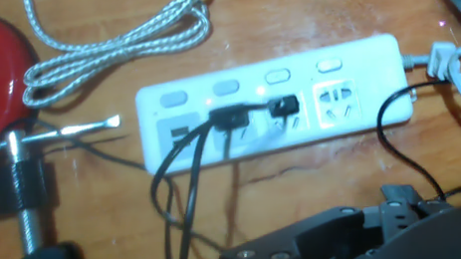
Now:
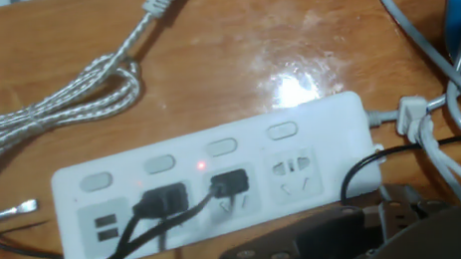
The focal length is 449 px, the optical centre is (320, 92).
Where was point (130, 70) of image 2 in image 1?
[202, 11]
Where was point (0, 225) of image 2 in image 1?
[89, 137]
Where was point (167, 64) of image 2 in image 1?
[231, 9]
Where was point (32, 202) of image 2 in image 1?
[116, 118]
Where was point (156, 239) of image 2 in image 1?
[222, 148]
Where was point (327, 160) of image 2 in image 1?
[366, 92]
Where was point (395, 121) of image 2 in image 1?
[427, 64]
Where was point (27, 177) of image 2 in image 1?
[112, 98]
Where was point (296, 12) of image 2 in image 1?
out of view
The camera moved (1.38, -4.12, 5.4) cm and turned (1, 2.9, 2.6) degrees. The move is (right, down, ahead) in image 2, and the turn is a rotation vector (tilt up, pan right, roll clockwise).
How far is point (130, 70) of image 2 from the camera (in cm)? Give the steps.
In image 1: (202, 11)
Lens distortion: small
Corrected for the turn = (202, 11) rotated by (-1, -2.9, -2.6) degrees = (174, 24)
Shift in y = 24 − 70 = -46 px
Pixels from centre = 24 − 92 = -68 px
Depth = (focal length × move down − pixels from centre × move ahead) / shift = (449 × (-4.12) − (-68) × 5.4) / (-46) = (-1849.88 − (-367.2)) / (-46) = -1482.68 / (-46) = 32.2 cm
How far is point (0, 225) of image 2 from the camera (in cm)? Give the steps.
In image 1: (89, 137)
Lens distortion: small
Corrected for the turn = (89, 137) rotated by (-1, -2.9, -2.6) degrees = (61, 158)
Shift in y = 158 − 225 = -67 px
Pixels from centre = 158 − 92 = 66 px
Depth = (focal length × move down − pixels from centre × move ahead) / shift = (449 × (-4.12) − 66 × 5.4) / (-67) = (-1849.88 − 356.4) / (-67) = -2206.28 / (-67) = 32.9 cm
